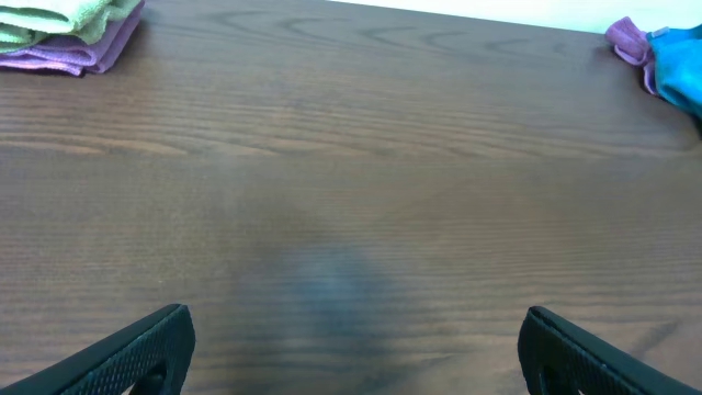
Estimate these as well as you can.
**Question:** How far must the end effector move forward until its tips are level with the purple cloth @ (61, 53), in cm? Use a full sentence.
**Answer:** Looking down the gripper's axis, the fingertips are behind the purple cloth @ (61, 53) by 26.2 cm.

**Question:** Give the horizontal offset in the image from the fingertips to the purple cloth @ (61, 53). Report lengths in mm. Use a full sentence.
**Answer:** Measured left/right from the fingertips, the purple cloth @ (61, 53) sits 257 mm to the left.

